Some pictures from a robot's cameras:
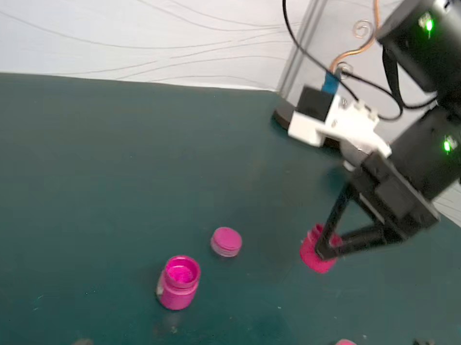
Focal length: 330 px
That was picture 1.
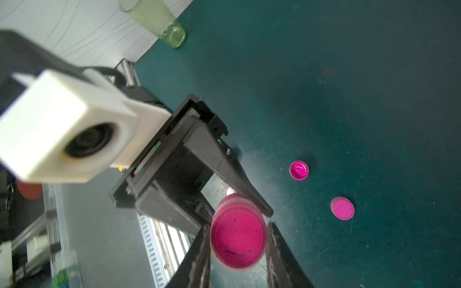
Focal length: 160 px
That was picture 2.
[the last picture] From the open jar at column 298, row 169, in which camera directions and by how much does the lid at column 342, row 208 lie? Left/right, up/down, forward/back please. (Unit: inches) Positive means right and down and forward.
+2.6, +2.3, -0.8
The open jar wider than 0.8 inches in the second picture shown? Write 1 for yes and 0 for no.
1
